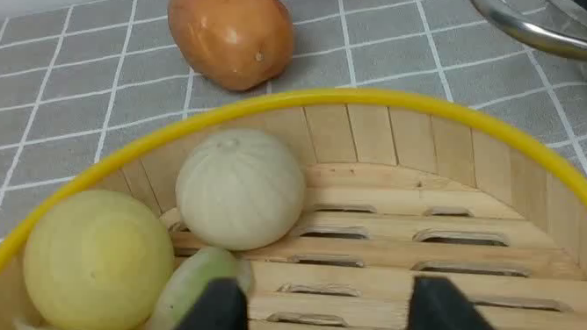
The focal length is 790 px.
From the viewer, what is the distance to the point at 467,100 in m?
0.393

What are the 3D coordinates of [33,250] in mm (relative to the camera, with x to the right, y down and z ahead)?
(-93, 31, 288)

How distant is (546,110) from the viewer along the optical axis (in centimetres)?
37.5

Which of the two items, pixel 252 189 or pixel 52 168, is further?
pixel 52 168

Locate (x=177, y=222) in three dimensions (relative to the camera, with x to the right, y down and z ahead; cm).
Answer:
(-4.9, 2.4, 33.5)

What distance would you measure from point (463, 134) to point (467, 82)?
11.5cm

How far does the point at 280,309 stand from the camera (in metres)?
0.289

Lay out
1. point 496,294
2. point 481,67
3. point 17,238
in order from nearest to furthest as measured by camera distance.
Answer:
point 496,294 → point 17,238 → point 481,67

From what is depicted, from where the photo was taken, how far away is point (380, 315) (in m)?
0.273

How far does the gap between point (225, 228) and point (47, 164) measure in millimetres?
162

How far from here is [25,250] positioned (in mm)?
295

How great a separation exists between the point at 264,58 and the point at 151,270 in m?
0.161

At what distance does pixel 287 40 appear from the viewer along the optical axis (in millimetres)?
423

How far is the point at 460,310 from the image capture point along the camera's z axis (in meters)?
0.103

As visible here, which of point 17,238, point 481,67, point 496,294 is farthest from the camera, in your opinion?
point 481,67

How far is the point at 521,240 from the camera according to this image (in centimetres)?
28.7

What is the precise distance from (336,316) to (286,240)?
0.048 m

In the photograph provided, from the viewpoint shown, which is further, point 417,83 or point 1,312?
point 417,83

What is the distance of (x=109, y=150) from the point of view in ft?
1.379

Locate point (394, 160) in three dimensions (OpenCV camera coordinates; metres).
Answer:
(0.042, -0.002, 0.329)

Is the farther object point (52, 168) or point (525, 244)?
point (52, 168)

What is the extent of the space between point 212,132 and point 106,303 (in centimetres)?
8.0

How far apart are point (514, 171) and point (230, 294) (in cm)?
20.0
